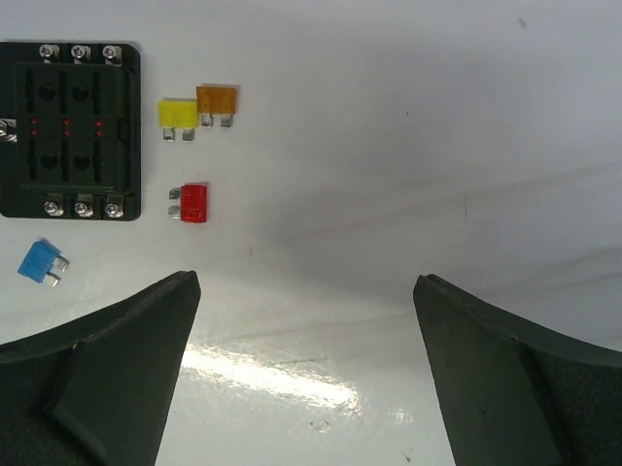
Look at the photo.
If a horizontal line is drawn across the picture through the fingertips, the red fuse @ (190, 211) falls above it.
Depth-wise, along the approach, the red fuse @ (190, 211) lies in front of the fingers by 0.048 m.
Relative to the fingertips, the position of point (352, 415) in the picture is lower.
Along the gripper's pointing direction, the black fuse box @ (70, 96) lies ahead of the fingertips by 0.073 m.
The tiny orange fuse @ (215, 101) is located 0.099 m from the end effector's fingertips.
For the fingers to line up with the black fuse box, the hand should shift 0.102 m left.
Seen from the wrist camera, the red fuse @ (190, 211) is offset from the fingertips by 0.055 m left.
